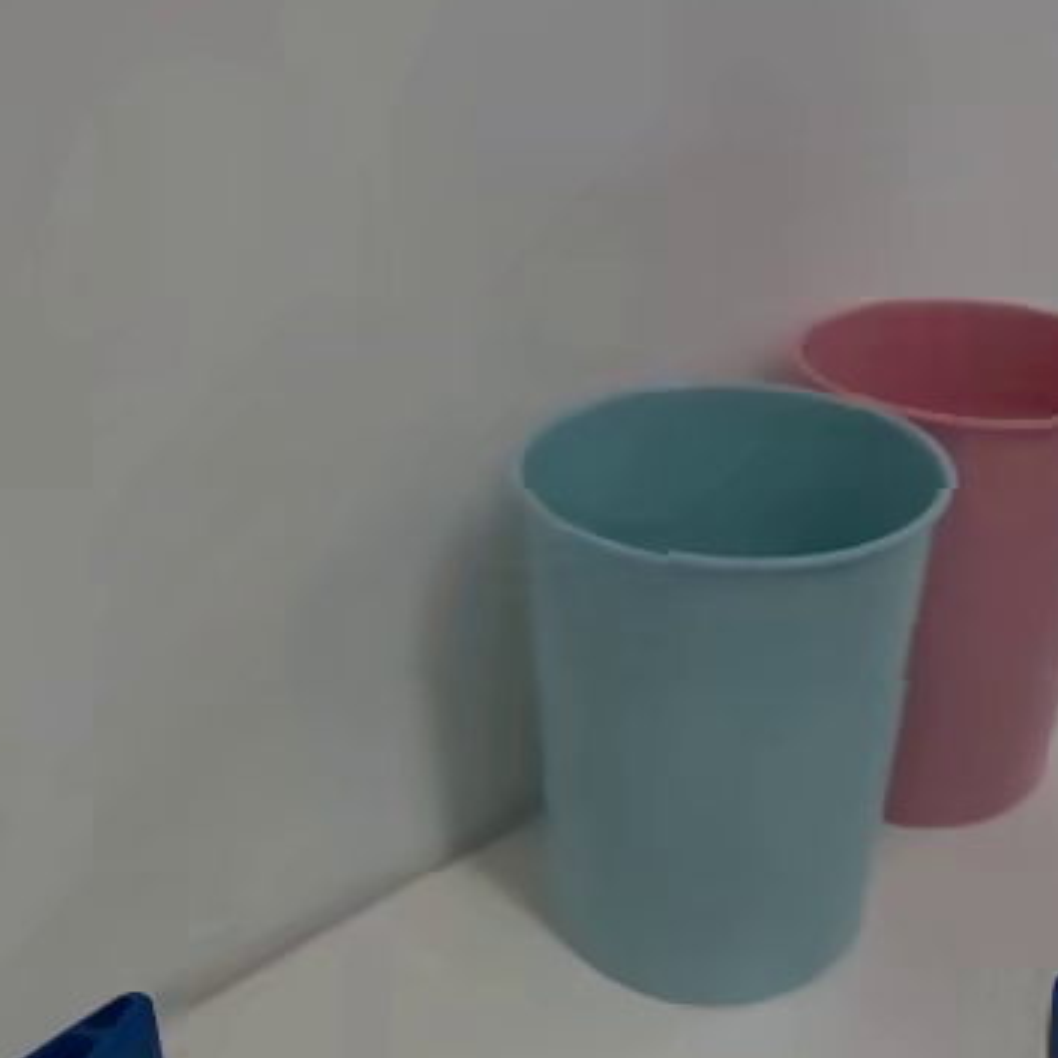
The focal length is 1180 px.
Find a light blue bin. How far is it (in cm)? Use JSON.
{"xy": [720, 708], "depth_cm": 41.8}
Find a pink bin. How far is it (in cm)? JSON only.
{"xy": [999, 588], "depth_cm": 52.1}
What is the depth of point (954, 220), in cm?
64.2
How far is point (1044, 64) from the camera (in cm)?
63.6
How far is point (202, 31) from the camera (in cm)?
36.0
